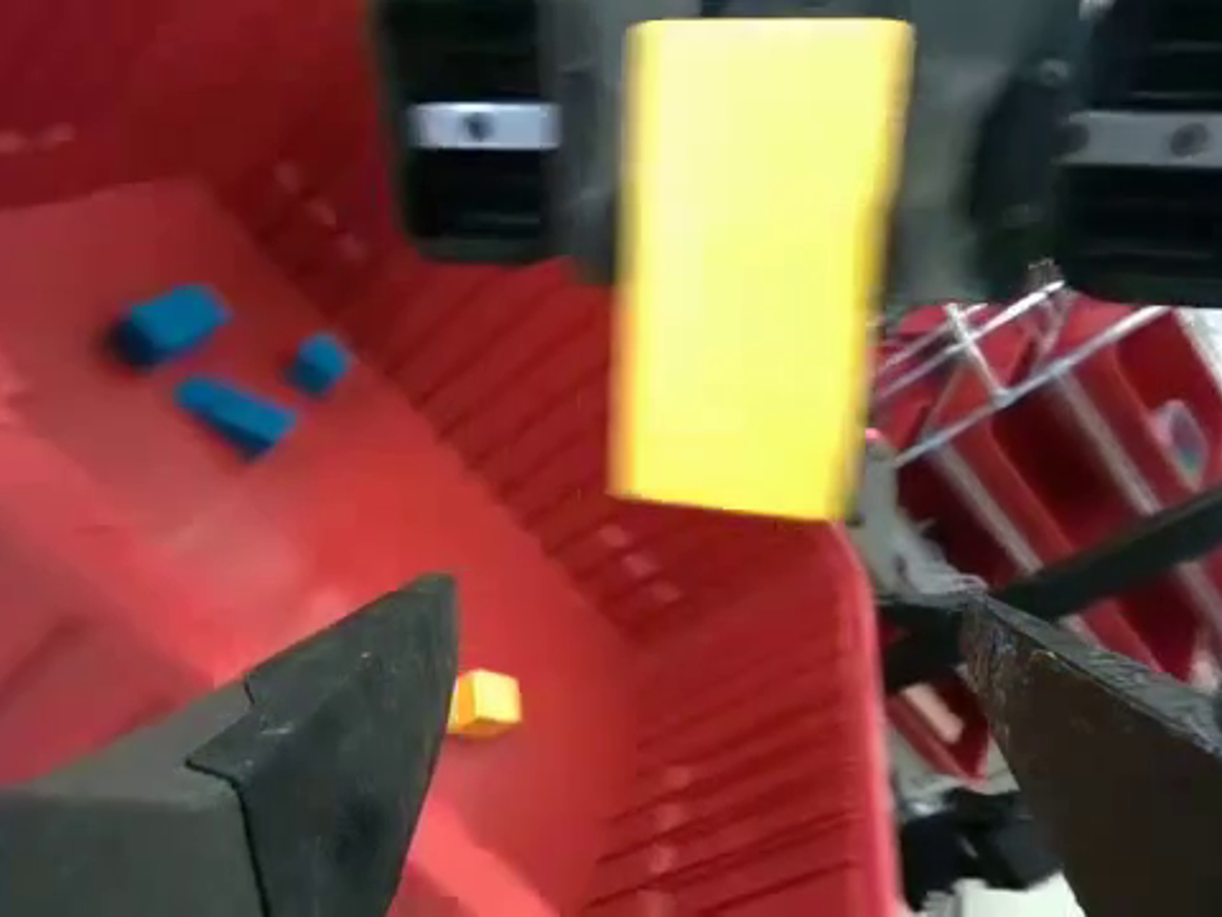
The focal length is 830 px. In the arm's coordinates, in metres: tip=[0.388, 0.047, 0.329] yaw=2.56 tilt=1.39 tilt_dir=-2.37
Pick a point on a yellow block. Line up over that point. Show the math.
Yellow block: pixel (765, 98)
Where the gripper would land: below the picture
Error right in the picture ≈ -0.038 m
Error up in the picture ≈ 0.027 m
Picture right, in the arm's axes = (cos(yaw), sin(yaw)) = (cos(2.56), sin(2.56)) = (-0.836, 0.549)
Picture up, in the arm's axes = (-sin(yaw), cos(yaw)) = (-0.549, -0.836)
Move = error right × picture right + error up × picture up = -0.038 × (-0.836, 0.549) + 0.027 × (-0.549, -0.836) = (0.017, -0.043) m
Target = tip + move = (0.388, 0.047) + (0.017, -0.043) = (0.405, 0.004) m
Length of the move = √(0.017² + (-0.043)²) = 0.046 m
Lined up before moving (within 0.02 m)? 0.046 ≥ 0.02, so no
